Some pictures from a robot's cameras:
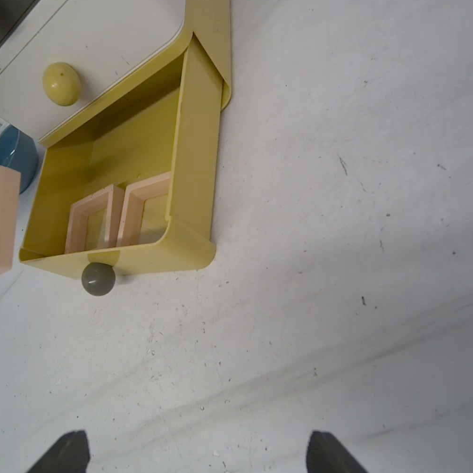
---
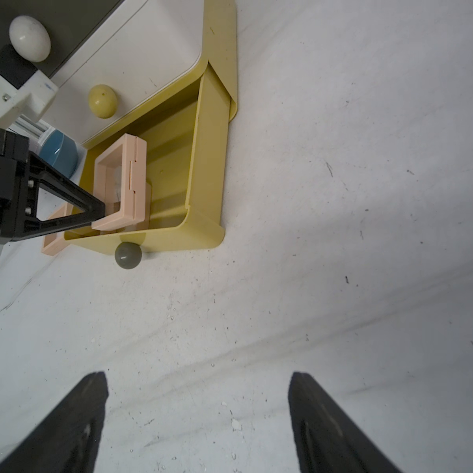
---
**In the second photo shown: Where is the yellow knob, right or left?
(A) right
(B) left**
B

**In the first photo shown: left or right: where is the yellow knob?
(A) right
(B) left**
B

